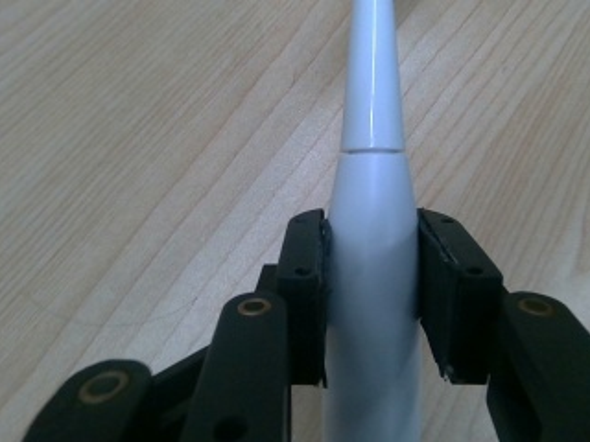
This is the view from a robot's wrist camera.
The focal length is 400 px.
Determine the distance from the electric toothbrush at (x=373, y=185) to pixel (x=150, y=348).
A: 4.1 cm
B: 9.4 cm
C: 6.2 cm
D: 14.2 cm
B
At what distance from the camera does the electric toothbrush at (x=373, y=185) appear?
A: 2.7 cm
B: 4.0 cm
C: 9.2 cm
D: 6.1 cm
C
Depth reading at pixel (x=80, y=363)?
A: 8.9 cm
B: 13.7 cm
B
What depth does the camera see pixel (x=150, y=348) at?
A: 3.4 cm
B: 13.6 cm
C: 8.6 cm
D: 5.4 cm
B
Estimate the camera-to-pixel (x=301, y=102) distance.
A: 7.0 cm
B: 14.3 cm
B
